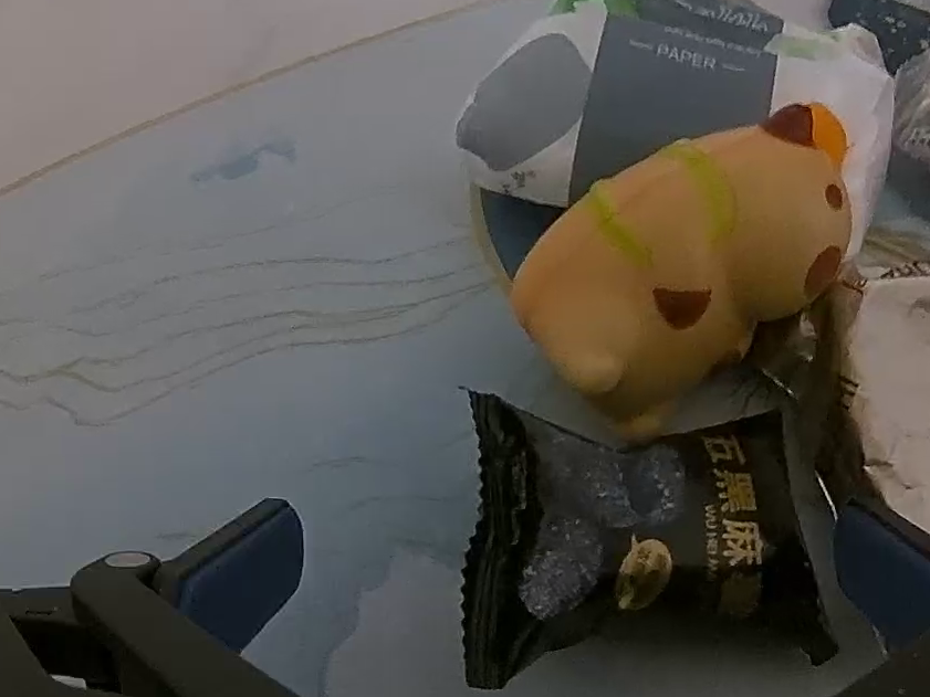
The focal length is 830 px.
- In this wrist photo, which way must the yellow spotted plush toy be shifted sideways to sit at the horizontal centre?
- left
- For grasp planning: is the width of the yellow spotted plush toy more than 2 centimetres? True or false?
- true
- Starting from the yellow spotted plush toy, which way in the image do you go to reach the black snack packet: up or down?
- down
